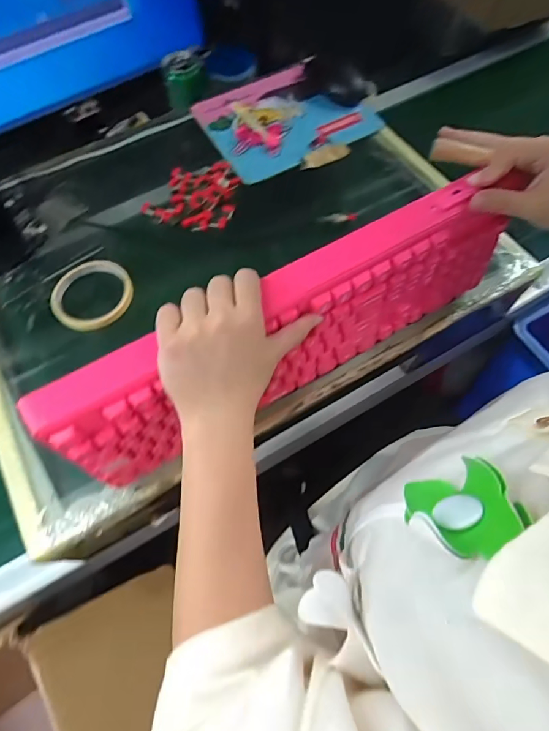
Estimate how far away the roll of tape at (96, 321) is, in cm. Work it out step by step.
Edge pixels: (50, 296), (133, 296)
Real size ≈ 9.5 cm
Size in the image = 133 − 50 = 83 px
Focal length ≈ 450 px
Depth = focal length × real size ÷ size in the image = 450 × 9.5 ÷ 83 = 51.5 cm
